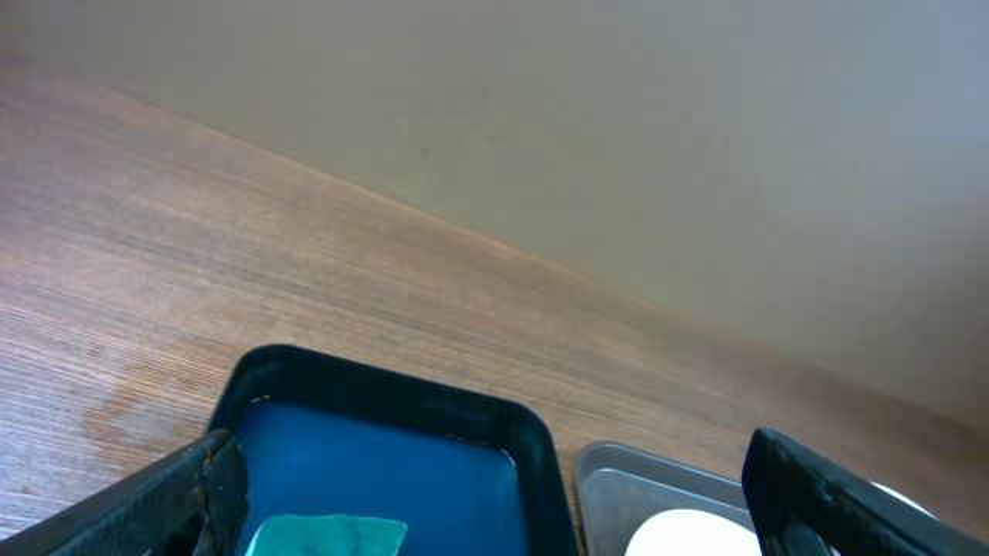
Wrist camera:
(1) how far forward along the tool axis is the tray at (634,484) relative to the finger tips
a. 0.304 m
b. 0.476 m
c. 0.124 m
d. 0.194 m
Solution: d. 0.194 m
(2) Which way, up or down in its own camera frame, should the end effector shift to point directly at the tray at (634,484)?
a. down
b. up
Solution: a. down
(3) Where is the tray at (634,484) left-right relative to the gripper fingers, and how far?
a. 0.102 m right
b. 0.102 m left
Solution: a. 0.102 m right
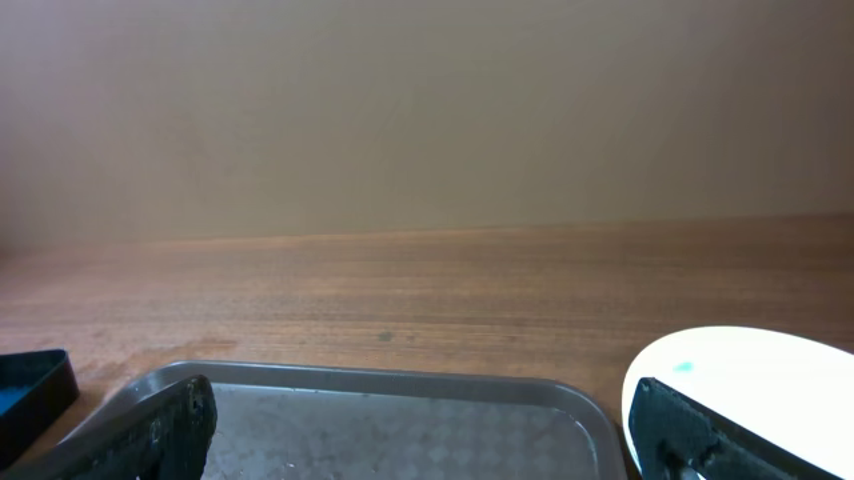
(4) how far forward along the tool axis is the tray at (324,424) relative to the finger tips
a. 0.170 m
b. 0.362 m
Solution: a. 0.170 m
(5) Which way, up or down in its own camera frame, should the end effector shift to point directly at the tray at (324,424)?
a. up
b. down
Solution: b. down
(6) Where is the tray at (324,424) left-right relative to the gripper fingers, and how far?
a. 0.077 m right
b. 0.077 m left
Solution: b. 0.077 m left
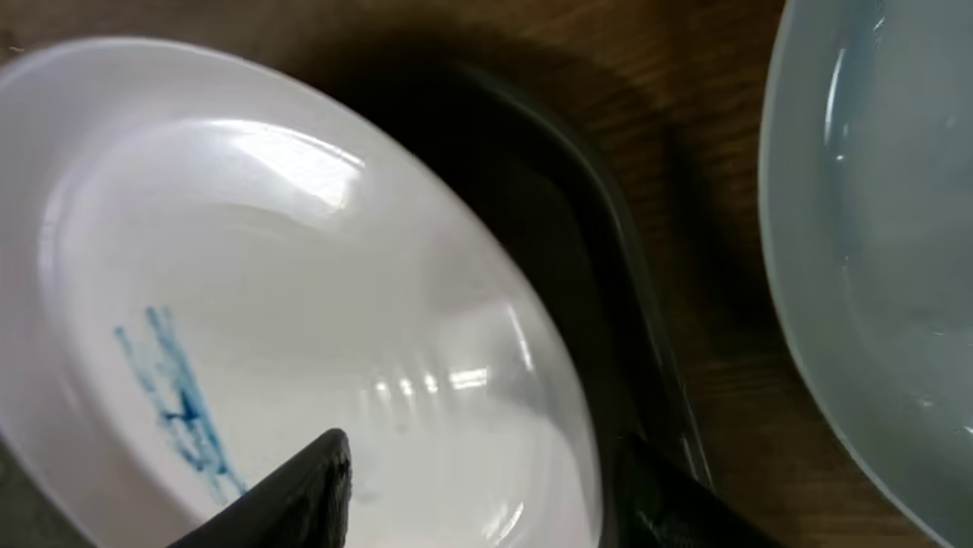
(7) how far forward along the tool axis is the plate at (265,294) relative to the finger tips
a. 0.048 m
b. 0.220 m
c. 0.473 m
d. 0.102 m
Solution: a. 0.048 m
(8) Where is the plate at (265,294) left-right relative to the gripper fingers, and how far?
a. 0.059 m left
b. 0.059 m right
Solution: a. 0.059 m left
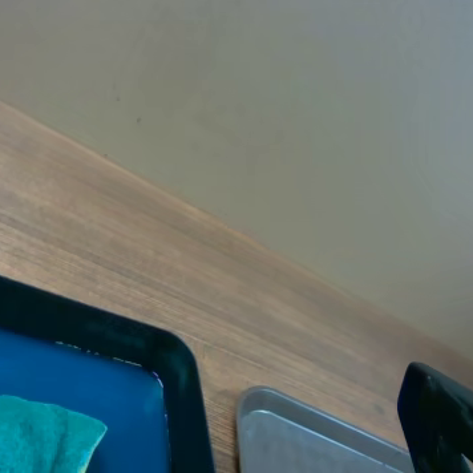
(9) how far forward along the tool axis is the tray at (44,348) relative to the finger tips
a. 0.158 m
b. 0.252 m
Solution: a. 0.158 m
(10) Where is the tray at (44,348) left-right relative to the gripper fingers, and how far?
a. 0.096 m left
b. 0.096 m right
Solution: a. 0.096 m left
